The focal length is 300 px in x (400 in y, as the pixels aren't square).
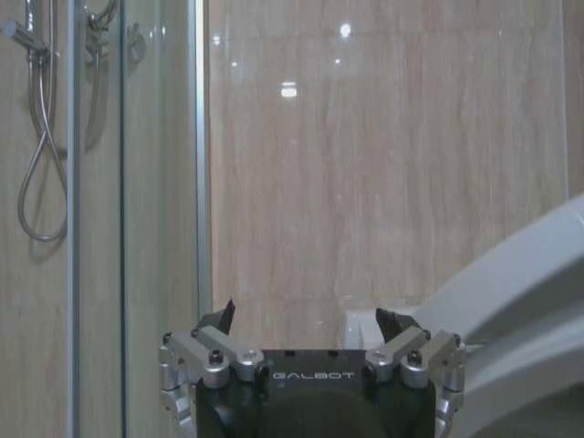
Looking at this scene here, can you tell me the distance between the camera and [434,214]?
0.838 m

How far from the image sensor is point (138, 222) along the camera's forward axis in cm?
50.9

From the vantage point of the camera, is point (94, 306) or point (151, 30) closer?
point (94, 306)

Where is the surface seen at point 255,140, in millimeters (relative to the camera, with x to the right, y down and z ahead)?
(-109, -182, 871)

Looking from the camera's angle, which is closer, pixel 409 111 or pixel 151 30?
pixel 151 30

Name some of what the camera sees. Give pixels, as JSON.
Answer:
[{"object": "raised lid", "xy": [521, 275]}]

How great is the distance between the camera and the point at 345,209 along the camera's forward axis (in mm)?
857

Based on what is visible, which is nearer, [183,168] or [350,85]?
[183,168]

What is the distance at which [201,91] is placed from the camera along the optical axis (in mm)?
842

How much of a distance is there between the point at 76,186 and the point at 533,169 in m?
1.055

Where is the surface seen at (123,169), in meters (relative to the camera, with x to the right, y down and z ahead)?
(-0.268, -0.064, 0.474)

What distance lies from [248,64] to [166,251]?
0.490 m

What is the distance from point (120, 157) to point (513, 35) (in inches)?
41.52

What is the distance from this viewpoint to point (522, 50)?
85.6 centimetres

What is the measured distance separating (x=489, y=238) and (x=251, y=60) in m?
0.780

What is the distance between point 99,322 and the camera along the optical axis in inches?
16.12

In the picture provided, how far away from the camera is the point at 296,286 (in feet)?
2.742

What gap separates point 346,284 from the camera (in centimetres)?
83.9
